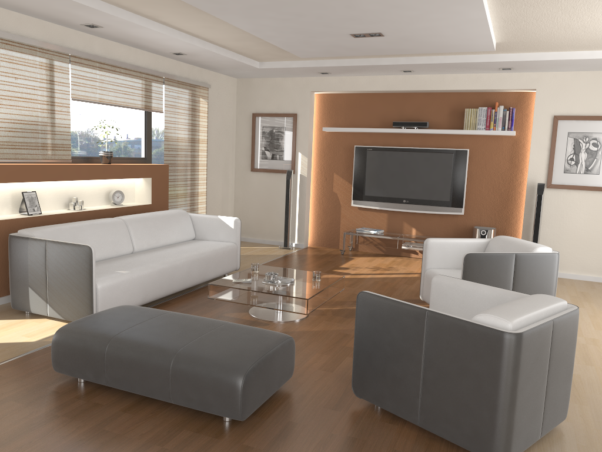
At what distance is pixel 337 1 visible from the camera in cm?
382

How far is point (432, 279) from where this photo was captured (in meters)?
3.35

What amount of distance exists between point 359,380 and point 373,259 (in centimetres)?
438

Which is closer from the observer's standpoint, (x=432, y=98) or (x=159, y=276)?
(x=159, y=276)

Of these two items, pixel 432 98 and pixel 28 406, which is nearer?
pixel 28 406

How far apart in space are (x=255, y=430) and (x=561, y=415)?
158 centimetres

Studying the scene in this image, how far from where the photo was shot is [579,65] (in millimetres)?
5870

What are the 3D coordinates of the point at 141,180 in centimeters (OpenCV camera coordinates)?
(-192, -55, 628)

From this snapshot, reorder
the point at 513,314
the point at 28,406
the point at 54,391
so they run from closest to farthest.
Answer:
the point at 513,314 → the point at 28,406 → the point at 54,391

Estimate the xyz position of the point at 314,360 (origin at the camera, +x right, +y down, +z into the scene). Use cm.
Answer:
(9, 92, 356)

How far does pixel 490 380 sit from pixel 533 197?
484 cm

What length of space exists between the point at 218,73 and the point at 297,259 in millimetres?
2927

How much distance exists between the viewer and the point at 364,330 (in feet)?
9.40

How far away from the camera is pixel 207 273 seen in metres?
5.31

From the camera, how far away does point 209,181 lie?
7.56 m

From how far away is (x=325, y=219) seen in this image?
26.1 ft

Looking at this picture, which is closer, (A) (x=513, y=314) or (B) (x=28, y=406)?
(A) (x=513, y=314)

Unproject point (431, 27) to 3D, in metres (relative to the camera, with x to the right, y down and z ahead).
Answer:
(1.12, -1.70, 4.45)

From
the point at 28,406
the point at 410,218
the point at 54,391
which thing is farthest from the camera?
the point at 410,218

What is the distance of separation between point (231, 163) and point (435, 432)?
20.1 feet

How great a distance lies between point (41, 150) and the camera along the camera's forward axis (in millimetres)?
4859

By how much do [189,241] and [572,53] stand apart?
4.63 metres

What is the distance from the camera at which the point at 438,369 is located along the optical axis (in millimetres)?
2521
